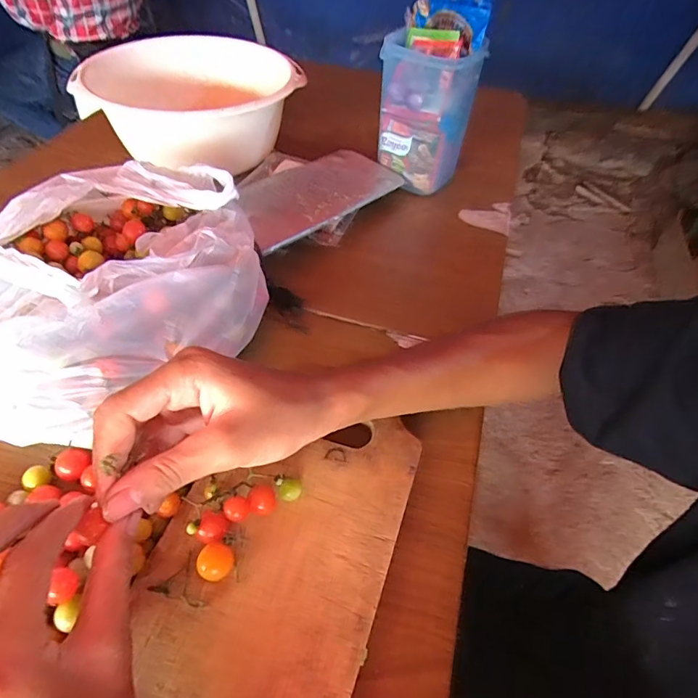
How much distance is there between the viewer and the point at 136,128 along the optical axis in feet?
1.640

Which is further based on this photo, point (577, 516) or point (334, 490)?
point (577, 516)

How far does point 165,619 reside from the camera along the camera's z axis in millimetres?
251

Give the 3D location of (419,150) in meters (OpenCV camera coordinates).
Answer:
(0.081, -0.227, 0.522)

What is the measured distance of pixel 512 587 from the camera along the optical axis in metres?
0.437

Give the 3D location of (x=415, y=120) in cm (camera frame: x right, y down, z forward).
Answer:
(7.4, -25.4, 50.7)

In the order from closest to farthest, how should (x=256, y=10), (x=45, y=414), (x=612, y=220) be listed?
1. (x=45, y=414)
2. (x=612, y=220)
3. (x=256, y=10)

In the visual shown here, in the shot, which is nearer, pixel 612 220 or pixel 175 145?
pixel 175 145

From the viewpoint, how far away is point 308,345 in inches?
15.91

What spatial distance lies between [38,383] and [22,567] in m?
0.159

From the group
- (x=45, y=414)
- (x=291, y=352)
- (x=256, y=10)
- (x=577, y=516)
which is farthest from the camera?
(x=256, y=10)

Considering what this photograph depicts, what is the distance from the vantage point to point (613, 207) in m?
2.005

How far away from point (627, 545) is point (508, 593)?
2.661ft

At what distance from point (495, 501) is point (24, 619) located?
42.17 inches

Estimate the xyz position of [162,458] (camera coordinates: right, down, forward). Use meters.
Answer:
(-0.091, 0.053, 0.223)

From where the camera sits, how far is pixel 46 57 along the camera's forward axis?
4.540ft

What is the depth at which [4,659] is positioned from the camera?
0.152 metres

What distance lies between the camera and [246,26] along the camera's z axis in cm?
231.7

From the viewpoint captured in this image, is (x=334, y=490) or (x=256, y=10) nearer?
(x=334, y=490)

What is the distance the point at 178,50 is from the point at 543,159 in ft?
6.704

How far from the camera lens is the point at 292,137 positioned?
68.9cm

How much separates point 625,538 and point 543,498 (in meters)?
0.191

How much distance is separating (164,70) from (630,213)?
6.635ft
